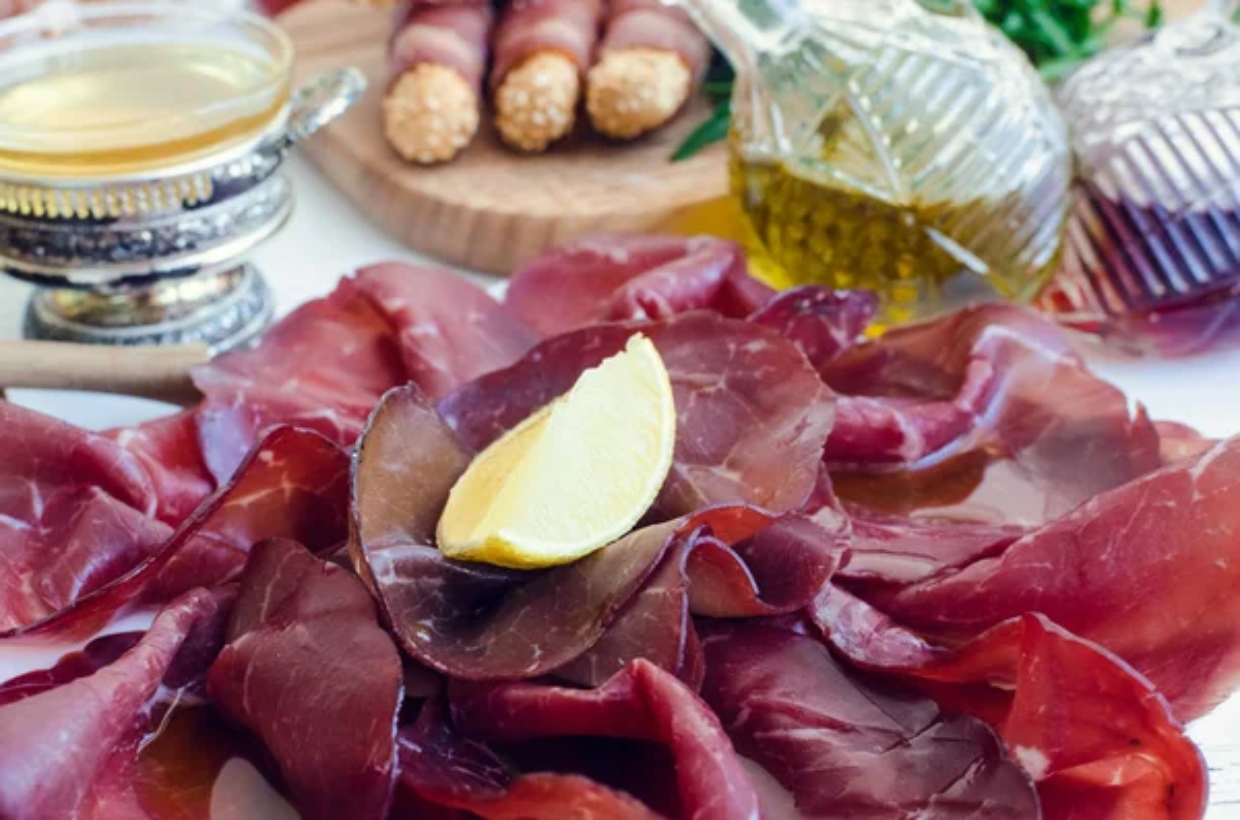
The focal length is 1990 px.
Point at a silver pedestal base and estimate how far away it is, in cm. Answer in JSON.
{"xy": [158, 312], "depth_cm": 51.1}
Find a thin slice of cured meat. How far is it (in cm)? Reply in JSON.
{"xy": [711, 395], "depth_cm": 42.0}
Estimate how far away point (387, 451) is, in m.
0.39
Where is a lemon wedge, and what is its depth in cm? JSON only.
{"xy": [569, 469], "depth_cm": 38.1}
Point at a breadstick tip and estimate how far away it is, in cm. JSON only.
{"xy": [635, 89], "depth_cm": 56.1}
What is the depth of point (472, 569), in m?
0.38
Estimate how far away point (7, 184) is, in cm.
48.0
